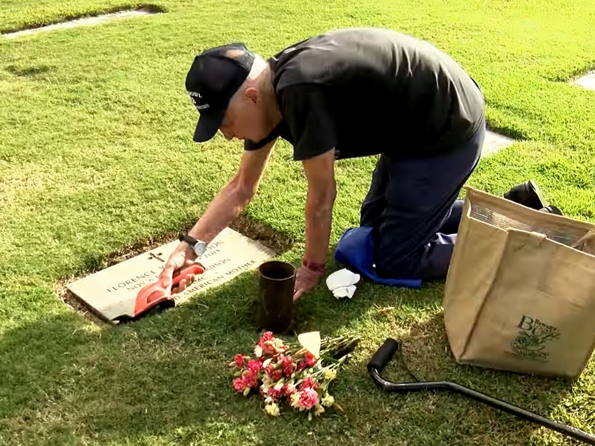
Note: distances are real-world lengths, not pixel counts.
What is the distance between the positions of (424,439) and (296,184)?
1756 mm

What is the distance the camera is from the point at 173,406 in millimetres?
2190

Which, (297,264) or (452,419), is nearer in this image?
(452,419)

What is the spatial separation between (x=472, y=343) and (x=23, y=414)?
58.3 inches

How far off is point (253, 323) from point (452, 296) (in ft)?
2.45

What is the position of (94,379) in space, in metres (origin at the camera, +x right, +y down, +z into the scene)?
(-0.68, 0.52, 2.28)

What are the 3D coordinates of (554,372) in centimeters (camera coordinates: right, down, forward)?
(88, 51, 227)

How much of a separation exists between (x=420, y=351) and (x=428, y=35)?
4.31m

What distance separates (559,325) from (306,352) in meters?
0.82

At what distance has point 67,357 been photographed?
238 centimetres

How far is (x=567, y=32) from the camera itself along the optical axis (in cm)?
624

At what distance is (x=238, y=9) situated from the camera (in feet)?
22.1

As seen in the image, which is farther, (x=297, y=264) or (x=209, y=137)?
(x=297, y=264)

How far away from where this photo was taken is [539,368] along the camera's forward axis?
2.27 metres

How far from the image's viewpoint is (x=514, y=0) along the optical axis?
24.3 ft

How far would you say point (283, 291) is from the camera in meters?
2.37

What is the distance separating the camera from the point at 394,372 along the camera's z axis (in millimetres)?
2333

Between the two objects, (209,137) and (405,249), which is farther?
(405,249)

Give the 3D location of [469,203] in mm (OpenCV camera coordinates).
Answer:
(580, -67, 2265)

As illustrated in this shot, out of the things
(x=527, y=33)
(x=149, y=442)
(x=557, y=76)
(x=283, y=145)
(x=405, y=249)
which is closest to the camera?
(x=149, y=442)

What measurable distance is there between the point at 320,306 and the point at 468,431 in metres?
0.77

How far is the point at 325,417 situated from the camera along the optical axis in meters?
2.15

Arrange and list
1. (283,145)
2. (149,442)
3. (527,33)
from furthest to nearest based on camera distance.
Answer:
(527,33)
(283,145)
(149,442)
